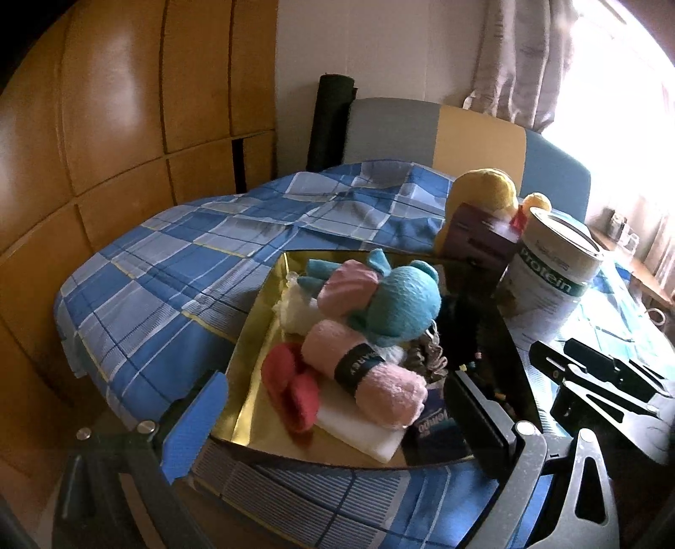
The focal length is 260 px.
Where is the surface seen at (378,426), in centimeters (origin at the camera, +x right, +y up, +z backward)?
(3.6, -10.8, -19.2)

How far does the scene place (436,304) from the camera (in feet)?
0.684

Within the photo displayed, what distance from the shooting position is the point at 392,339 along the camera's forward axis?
20.3 cm

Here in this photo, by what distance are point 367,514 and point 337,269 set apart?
0.762ft

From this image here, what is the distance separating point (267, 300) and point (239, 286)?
9.5 cm

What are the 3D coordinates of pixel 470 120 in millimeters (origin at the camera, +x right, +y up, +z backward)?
(526, 678, -736)

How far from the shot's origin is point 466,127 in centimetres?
75.4

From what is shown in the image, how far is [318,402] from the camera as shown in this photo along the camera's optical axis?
0.204 meters

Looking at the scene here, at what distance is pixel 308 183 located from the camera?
733mm

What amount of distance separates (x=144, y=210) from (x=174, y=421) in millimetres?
915

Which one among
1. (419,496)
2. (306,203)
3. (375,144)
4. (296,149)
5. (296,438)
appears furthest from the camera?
(296,149)

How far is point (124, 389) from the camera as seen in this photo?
0.711 feet

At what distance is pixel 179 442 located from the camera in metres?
0.061

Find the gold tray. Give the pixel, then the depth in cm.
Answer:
(252, 338), 26.1 cm

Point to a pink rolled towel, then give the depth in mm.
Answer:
[371, 372], 192 mm

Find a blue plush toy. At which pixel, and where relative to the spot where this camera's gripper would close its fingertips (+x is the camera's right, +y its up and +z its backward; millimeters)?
(401, 304), offset (53, 27, -70)

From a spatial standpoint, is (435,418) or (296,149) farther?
(296,149)

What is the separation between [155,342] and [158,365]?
0.135ft

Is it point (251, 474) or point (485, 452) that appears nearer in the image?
point (485, 452)

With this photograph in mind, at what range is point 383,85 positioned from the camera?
3.012ft
